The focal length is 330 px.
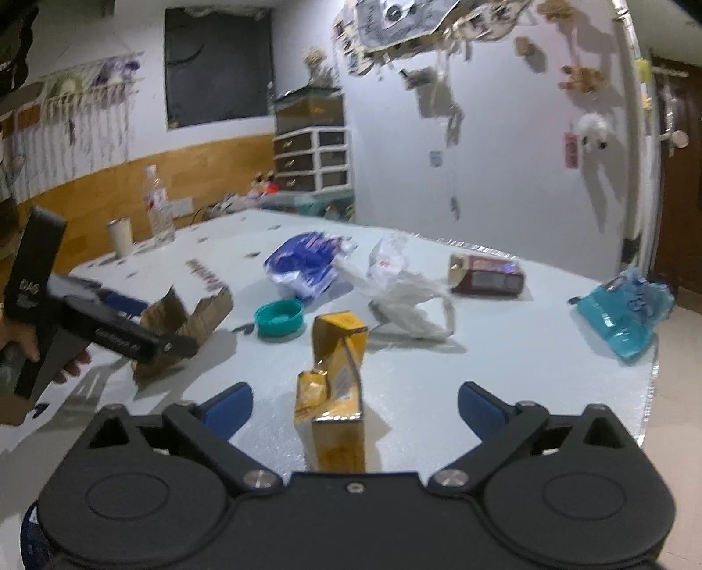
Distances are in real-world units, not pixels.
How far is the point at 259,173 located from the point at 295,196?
1.760ft

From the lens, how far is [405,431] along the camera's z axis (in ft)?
0.63

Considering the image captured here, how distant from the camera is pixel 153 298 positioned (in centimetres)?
44.2

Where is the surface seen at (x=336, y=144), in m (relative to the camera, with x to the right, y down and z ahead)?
(-0.101, -0.714, 1.337)

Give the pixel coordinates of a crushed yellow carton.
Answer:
[335,394]

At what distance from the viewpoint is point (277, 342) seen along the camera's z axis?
30.4cm

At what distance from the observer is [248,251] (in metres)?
0.62

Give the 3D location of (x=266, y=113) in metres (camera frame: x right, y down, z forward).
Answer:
(-0.552, -1.128, 1.638)

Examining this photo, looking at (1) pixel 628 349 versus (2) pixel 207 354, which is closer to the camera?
(1) pixel 628 349

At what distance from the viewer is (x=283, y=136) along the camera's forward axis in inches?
53.29

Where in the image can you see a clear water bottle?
[157, 203]

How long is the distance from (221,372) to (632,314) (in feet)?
1.24

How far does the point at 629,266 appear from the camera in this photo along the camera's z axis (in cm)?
71.8

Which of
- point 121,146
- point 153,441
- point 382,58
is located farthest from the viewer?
point 121,146

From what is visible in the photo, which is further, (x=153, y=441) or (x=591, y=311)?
(x=591, y=311)

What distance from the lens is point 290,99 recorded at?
1.27 m

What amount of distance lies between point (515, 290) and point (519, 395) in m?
0.17

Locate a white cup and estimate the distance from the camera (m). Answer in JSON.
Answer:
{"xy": [120, 236], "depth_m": 0.721}

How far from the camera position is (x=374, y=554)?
0.125 feet

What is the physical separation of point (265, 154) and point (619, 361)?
1.87 metres
